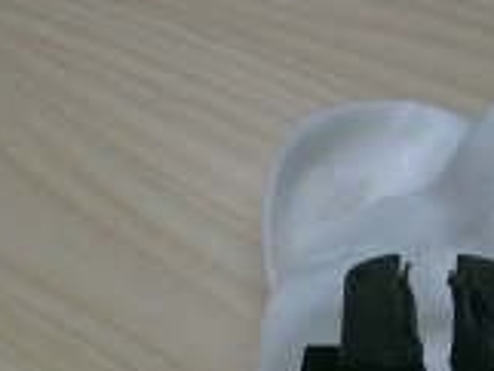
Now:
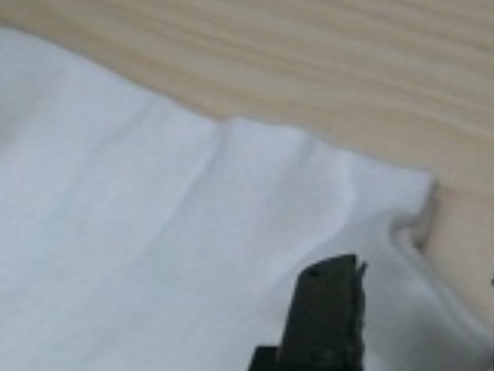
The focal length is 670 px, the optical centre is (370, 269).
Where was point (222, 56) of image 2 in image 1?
[246, 237]
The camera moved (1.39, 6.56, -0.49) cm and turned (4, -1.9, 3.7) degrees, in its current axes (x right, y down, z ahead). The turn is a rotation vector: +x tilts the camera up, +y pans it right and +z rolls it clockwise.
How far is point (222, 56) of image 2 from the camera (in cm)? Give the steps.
Same point in image 1: (246, 237)
Lens distortion: small
Without the rotation = (246, 237) rotated by (-4, 1.9, -3.7) degrees = (269, 291)
Shift in y = 291 − 56 = 235 px
Pixels from centre = 291 − 269 = 22 px
Depth = (focal length × move down − pixels from centre × move ahead) / shift = (670 × 6.56 − 22 × (-0.49)) / 235 = (4395.2 − (-10.78)) / 235 = 4405.98 / 235 = 18.7 cm
